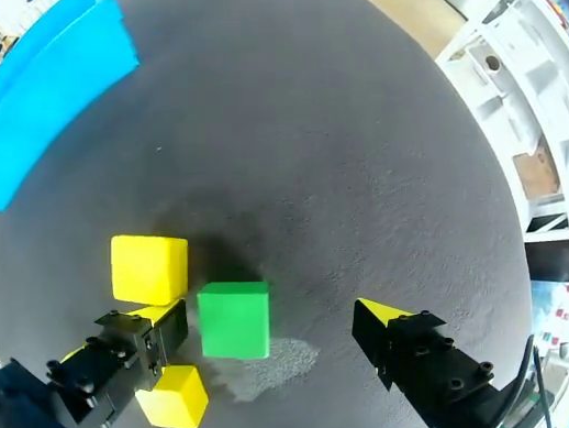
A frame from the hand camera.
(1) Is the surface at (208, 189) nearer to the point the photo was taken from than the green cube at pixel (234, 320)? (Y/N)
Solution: N.
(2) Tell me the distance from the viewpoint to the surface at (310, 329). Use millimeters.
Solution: About 109 mm.
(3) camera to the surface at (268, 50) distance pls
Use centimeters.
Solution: About 12.8 cm.
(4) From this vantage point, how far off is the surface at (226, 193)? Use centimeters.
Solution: About 11.6 cm.
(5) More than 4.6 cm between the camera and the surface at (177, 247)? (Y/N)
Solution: Y.
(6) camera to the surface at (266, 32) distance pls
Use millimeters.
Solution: About 130 mm.
